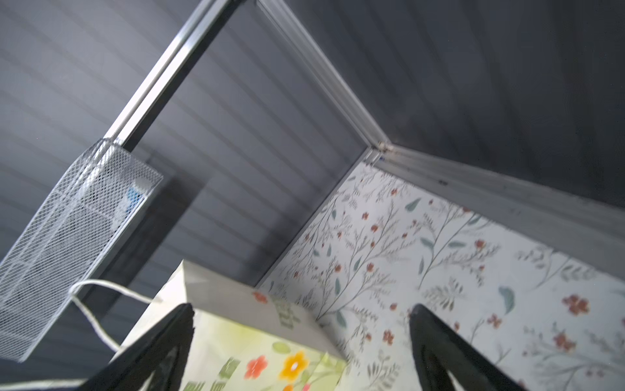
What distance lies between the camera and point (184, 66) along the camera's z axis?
0.43 metres

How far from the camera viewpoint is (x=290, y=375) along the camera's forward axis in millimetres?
292

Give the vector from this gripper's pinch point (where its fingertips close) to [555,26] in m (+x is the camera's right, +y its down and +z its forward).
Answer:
(0.188, -0.163, 0.067)

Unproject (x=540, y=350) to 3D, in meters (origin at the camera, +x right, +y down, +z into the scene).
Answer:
(0.233, 0.145, 0.213)

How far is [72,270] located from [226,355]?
1.182 ft

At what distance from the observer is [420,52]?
0.868ft

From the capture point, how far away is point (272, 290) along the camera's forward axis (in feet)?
1.84

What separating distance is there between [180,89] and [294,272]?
0.45m

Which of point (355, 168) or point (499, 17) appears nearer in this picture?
point (499, 17)

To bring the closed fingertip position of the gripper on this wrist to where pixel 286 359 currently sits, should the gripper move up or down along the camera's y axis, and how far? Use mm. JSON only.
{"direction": "down", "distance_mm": 154}

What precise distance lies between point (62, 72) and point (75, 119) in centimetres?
7.3

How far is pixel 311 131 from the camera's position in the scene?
564mm

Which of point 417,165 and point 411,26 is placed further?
point 417,165

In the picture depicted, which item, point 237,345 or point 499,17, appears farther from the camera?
point 237,345

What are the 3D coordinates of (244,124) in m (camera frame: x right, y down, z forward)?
(-0.131, -0.142, 0.505)

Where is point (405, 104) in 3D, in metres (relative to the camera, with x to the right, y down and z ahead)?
(0.179, -0.139, 0.376)

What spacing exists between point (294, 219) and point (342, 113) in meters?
0.30

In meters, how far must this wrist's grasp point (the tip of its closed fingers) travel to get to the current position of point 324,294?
0.37

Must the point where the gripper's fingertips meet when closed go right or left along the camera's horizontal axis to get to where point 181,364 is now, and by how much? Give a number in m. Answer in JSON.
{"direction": "left", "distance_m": 0.045}

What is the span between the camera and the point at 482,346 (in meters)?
0.24

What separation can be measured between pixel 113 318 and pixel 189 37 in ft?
2.12

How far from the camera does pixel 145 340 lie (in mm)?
73

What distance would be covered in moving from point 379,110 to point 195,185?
0.44 meters

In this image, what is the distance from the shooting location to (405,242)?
369 millimetres

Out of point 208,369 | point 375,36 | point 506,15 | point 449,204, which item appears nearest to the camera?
point 506,15

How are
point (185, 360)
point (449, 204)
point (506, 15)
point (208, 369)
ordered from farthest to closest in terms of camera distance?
point (449, 204), point (208, 369), point (506, 15), point (185, 360)

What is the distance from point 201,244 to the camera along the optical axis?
566 mm
